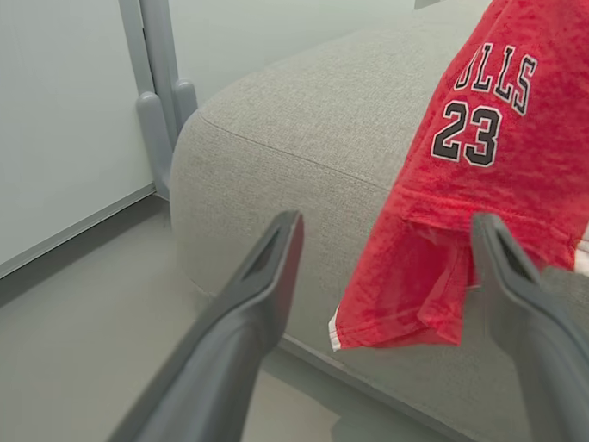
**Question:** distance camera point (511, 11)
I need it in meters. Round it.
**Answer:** Roughly 0.18 meters from the viewpoint.

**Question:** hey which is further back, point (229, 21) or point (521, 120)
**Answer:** I'd go with point (229, 21).

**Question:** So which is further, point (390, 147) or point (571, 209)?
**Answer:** Point (390, 147) sits farther back.

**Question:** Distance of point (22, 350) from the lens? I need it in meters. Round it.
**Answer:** 0.61 meters or so.

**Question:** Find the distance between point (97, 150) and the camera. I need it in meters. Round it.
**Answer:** Close to 0.67 meters.

